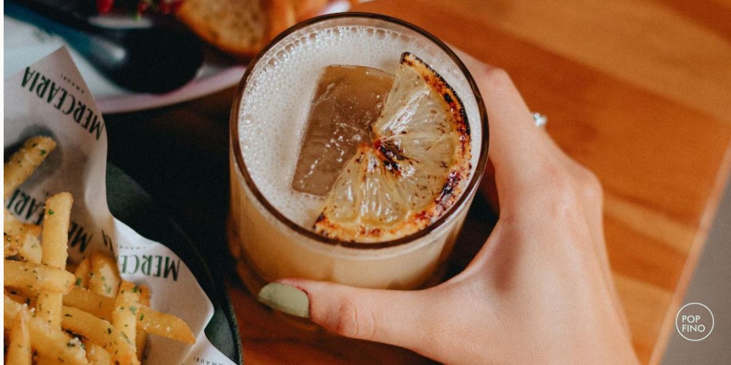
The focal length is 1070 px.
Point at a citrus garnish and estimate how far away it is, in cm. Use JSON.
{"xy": [402, 162], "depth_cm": 35.5}
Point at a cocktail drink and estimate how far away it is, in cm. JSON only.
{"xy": [354, 156], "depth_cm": 35.8}
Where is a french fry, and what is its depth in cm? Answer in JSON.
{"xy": [54, 251], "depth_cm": 36.0}
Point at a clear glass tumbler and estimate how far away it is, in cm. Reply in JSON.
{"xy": [274, 225], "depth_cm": 35.1}
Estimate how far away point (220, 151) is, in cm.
43.8
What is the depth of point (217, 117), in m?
0.442
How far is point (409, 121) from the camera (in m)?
0.360
